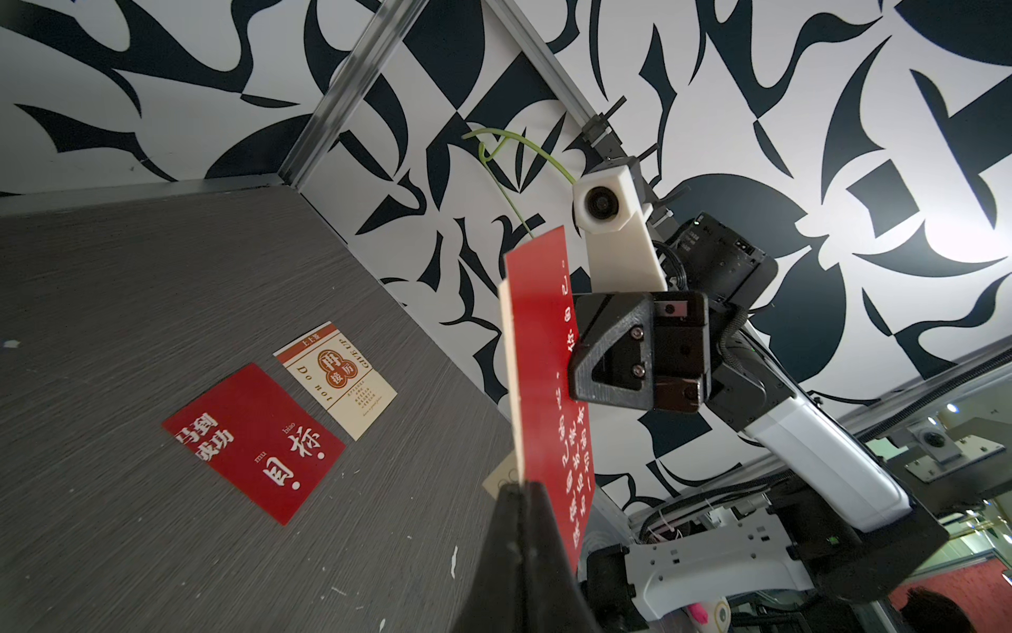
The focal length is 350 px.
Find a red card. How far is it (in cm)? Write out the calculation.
Location: (244, 427)
Opposite edges: (206, 393), (315, 486)
Apparent span = √((315 - 206)² + (486 - 393)²) = 143 px
Physical span ≈ 14.3 cm
Depth = focal length × physical span / apparent span = 350 × 14.3 / 143 = 35.0 cm
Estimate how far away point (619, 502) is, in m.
0.863
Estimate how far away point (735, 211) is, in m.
0.577
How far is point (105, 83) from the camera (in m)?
0.343
